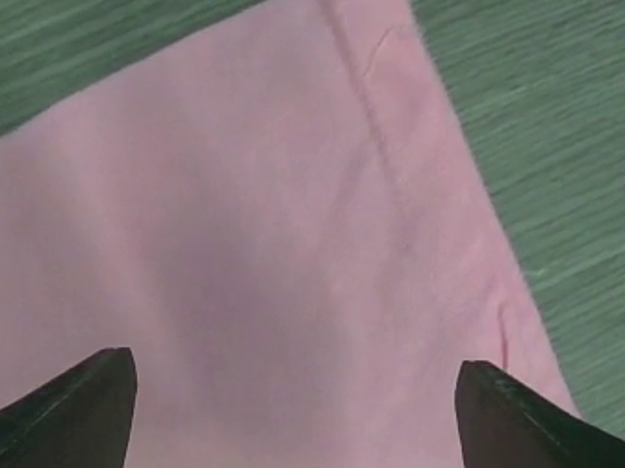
<question>Let me know the depth of the surface at [299, 320]. In cm, please. Digits only.</question>
<answer>20.4</answer>
<question>Is the surface at [17, 413] nearer to the camera than the surface at [371, 6], or the other way round?</question>
<answer>surface at [17, 413]</answer>
<question>Measure the surface at [622, 431] to the surface at [17, 413], straight line. In cm, please. Digits only.</question>
<answer>18.2</answer>
